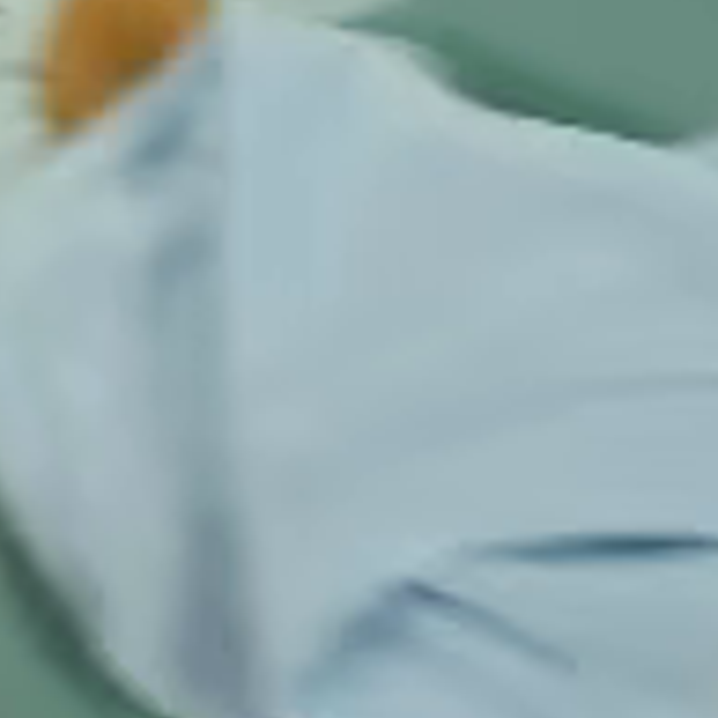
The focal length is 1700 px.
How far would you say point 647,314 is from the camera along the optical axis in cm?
29.2

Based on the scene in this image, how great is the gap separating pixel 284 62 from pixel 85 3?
0.048 meters

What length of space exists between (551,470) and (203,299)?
0.073 meters

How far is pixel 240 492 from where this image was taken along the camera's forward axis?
1.025 ft

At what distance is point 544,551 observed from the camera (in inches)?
11.67

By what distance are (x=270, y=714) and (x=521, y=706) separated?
0.152 ft

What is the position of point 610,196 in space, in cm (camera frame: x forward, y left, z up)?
(29.4, -4.3, 2.8)

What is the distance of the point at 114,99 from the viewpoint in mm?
332

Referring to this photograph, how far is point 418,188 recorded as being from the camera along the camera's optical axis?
0.306m

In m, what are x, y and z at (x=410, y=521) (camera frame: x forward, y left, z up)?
(0.301, -0.009, -0.029)

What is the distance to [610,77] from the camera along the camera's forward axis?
30.0 cm

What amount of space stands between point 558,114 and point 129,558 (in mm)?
116

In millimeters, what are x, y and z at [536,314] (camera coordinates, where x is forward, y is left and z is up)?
(299, -31, 8)

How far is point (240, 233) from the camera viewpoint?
314mm

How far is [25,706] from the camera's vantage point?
336 mm

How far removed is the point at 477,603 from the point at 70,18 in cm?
13.8

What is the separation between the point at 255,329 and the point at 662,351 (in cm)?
7.4

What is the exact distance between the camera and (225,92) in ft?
1.039
